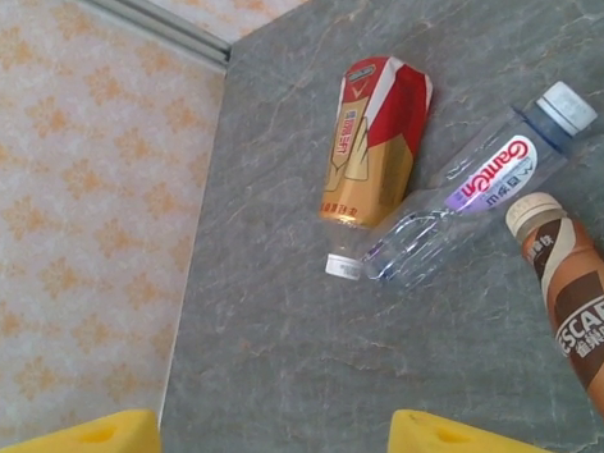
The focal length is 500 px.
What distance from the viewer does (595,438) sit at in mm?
291

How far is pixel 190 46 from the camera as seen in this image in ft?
2.560

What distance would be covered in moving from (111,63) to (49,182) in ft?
0.651

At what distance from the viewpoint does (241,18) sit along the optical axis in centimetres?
73.0

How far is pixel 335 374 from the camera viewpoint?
45.4 cm

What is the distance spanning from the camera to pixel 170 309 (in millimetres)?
782

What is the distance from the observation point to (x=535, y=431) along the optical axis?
1.037 feet

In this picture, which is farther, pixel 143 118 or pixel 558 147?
pixel 143 118

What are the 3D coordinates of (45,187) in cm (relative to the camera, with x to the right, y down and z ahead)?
(-35.2, -5.4, 66.5)

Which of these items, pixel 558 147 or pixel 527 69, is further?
pixel 527 69

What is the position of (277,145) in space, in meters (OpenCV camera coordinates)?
(-0.031, -0.099, 0.613)

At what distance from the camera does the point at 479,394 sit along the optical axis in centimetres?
34.9

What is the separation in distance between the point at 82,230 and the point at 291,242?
1.104ft

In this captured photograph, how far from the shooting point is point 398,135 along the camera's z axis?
41.1 cm

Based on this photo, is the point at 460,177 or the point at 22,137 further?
the point at 22,137

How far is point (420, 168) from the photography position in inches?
17.09

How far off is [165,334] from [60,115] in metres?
0.360

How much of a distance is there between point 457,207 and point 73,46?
598 mm

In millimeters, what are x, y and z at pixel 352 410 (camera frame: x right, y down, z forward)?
(43, 159, 430)

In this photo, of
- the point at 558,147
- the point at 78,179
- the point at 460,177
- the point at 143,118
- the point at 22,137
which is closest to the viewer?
the point at 558,147

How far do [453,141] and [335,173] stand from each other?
0.098 meters

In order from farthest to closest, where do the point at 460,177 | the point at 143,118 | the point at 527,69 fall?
the point at 143,118 → the point at 527,69 → the point at 460,177

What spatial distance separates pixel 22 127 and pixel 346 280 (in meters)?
0.485
